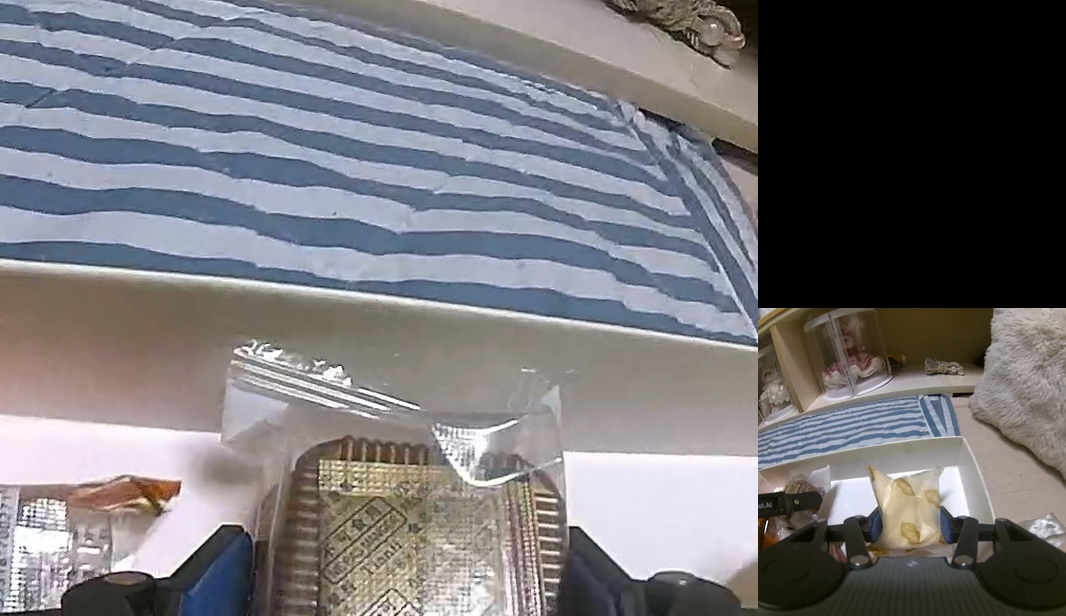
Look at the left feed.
Which is farther from the spot the photo was taken from, the small woven trinket near (668, 7) or the white cardboard box near (296, 316)? Tell me briefly.
The small woven trinket, I'd say.
Roughly how far is the white cardboard box near (296, 316) from the small woven trinket near (668, 7) in the actual scene? Tell me briefly.
Around 38.8 centimetres, point to point.
Need the closer of the spot at (644, 503) and the spot at (352, 588) to the camera. Tell me briefly.
The spot at (352, 588) is the nearer one.
The spot at (633, 471) and the spot at (318, 62): how much farther off is the second one? Tell me briefly.
I'd say 6.8 centimetres.
Where along the depth axis is the spot at (606, 396), counting from the camera? Tell me briefly.
It's roughly 20.2 centimetres from the lens.
Distance of the spot at (695, 448) from the lens? Tell me briefly.
That's 23.2 centimetres.
